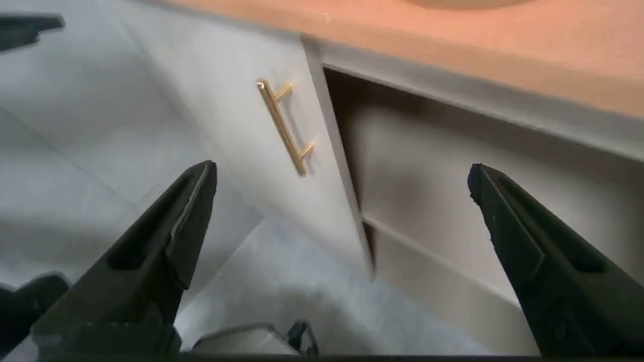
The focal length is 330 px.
From the camera's viewpoint, the farther of the surface at [387, 164] and the surface at [362, 274] is the surface at [362, 274].
Measured from the camera, the surface at [534, 187] is 478 mm away.
Judging by eye, the surface at [118, 120] is 598 mm from the camera.
The image puts the surface at [179, 95] at a depth of 602 mm.
Looking through the camera, the surface at [477, 151] is about 533 mm away.
